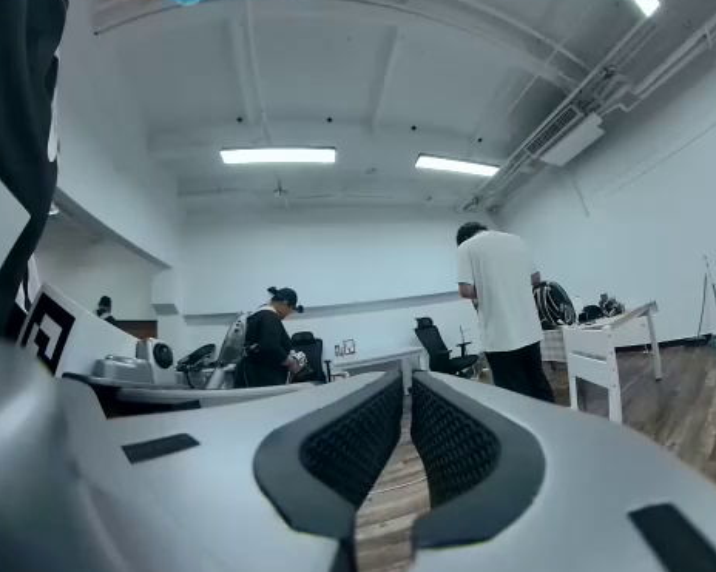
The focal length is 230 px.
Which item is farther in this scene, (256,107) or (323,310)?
(323,310)

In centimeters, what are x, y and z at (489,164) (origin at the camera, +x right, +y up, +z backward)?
(166.0, 156.4, -239.9)

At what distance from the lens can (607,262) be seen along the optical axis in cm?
200.8

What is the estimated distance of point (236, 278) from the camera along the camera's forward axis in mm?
3219

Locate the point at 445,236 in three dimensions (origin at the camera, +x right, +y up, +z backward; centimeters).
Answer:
(152.3, 85.8, -381.6)

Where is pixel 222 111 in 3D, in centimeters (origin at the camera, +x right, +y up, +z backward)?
(-161.9, 184.8, -208.3)

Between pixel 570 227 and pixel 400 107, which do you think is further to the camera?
pixel 570 227

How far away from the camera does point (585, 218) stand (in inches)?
87.67

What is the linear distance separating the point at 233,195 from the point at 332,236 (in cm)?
155.9

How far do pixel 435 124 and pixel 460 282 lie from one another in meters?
2.39

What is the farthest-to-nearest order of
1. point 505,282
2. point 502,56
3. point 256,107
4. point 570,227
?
point 570,227 → point 256,107 → point 502,56 → point 505,282

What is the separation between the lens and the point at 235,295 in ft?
10.43

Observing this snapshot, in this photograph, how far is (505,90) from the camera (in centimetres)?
181.6

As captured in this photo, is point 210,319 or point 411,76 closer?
point 411,76

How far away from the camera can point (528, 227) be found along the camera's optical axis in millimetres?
3350

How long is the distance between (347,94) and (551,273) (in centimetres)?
397.9

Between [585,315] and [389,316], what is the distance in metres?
2.58

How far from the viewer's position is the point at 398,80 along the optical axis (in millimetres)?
1879

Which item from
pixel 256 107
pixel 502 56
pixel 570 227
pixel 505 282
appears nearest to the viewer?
pixel 505 282

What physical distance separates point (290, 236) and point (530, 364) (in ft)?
10.79

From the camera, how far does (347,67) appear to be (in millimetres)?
1732

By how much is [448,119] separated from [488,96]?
596mm

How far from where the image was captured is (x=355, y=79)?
186.4cm
